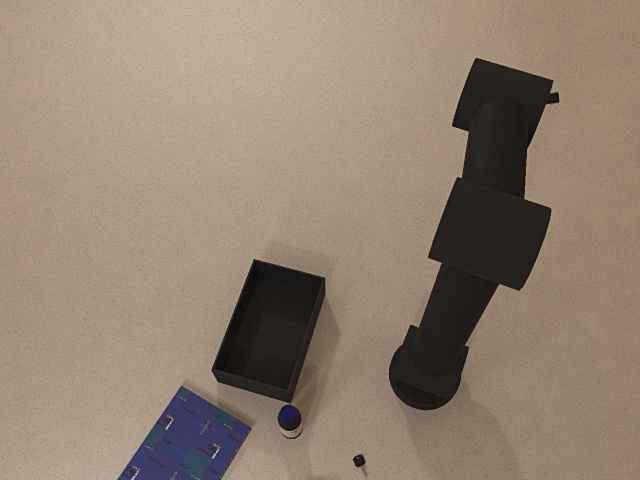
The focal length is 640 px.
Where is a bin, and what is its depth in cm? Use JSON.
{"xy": [270, 331], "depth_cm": 136.8}
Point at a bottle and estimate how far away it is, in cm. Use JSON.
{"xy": [290, 421], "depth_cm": 116.2}
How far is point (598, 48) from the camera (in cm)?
175.0
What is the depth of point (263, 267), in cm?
137.5
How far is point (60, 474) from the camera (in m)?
1.237
